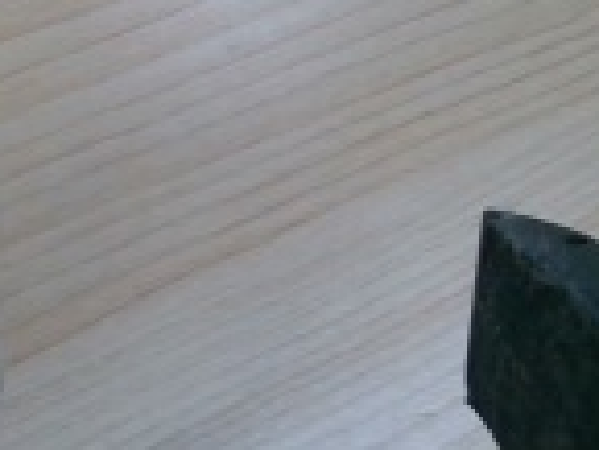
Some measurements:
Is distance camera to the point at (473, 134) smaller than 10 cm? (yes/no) no
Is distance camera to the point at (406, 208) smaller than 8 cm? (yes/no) no
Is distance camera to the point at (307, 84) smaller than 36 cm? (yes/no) yes
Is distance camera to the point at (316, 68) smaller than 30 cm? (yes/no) yes
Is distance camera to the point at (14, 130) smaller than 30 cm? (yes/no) yes
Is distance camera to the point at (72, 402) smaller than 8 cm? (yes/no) no
